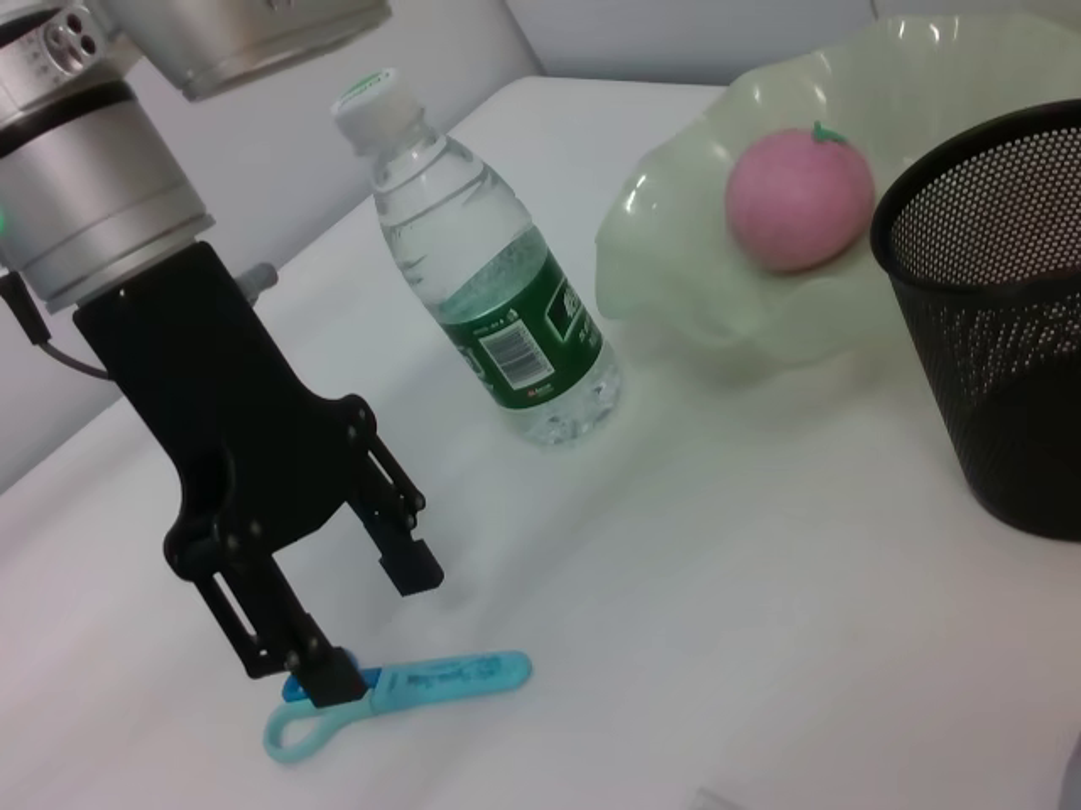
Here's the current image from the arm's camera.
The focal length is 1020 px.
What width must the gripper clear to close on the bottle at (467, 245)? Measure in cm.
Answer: 5.8
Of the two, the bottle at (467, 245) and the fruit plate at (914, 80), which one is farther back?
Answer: fruit plate
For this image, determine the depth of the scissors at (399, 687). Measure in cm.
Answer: 40.0
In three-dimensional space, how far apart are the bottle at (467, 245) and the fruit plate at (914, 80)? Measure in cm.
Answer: 23.2
